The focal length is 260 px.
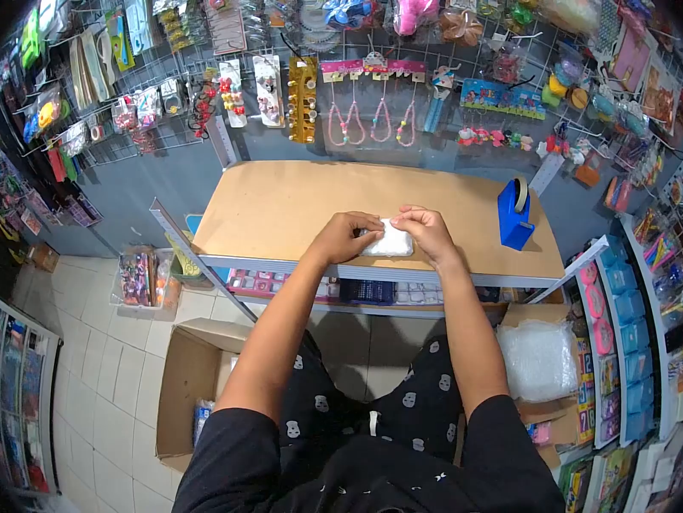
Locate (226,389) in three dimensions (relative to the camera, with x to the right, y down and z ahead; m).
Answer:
(-0.155, 0.176, 0.296)

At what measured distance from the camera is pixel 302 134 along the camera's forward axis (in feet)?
1.850

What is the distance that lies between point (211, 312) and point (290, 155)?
0.917 m

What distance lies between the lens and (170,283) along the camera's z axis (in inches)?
45.43

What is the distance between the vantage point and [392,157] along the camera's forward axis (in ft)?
2.080

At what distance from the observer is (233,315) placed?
3.939 feet

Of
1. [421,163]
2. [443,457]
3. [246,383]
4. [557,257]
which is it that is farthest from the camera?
[421,163]

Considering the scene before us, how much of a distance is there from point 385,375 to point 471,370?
2.587 ft

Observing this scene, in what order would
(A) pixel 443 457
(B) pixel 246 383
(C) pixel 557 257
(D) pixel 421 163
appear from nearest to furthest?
(B) pixel 246 383, (A) pixel 443 457, (C) pixel 557 257, (D) pixel 421 163

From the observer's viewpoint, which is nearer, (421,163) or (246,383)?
(246,383)

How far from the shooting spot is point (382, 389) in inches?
39.20

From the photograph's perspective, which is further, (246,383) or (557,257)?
(557,257)

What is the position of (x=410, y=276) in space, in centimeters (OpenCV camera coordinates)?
(19.1, 5.4, 70.9)

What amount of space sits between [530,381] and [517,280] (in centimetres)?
33.3

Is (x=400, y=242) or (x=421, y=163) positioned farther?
(x=421, y=163)

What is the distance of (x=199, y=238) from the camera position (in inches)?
20.61

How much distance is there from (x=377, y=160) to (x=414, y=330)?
0.745m

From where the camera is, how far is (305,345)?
65.3 cm

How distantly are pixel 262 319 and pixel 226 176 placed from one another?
422 millimetres

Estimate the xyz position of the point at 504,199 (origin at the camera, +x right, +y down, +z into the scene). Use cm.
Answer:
(39.9, -14.2, 54.5)

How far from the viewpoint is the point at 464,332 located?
1.212ft

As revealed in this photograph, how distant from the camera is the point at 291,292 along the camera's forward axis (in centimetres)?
39.8

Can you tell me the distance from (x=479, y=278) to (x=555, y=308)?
2.484ft
